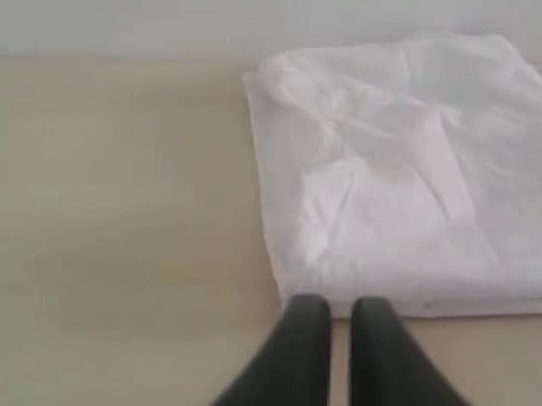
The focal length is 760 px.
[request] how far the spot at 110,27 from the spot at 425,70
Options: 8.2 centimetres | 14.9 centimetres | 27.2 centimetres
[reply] 27.2 centimetres
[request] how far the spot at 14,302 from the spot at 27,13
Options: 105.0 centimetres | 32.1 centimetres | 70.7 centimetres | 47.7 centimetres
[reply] 32.1 centimetres
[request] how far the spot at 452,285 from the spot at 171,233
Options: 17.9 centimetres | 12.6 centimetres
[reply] 17.9 centimetres
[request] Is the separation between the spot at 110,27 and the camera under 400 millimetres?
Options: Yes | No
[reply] No
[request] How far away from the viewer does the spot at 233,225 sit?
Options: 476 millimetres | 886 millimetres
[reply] 476 millimetres
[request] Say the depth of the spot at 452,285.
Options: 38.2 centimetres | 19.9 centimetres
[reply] 38.2 centimetres
